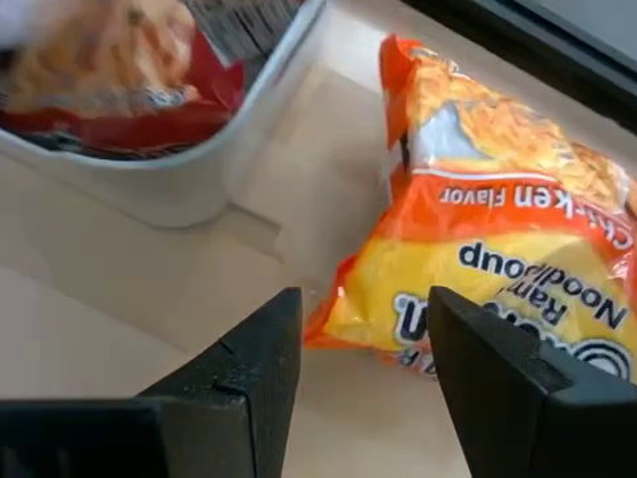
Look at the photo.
Pixel (138, 258) is at a depth of 16.5 cm.
The distance from the camera to pixel (400, 271) is 13.3 cm.
Pixel (341, 45) has a depth from the camera of 20.1 cm.
In camera coordinates, pixel (496, 118) has a depth of 15.1 cm.
Pixel (400, 271) lies at a distance from pixel (341, 45) of about 12.2 cm.
The range from the camera to pixel (151, 206) is 17.0 cm.
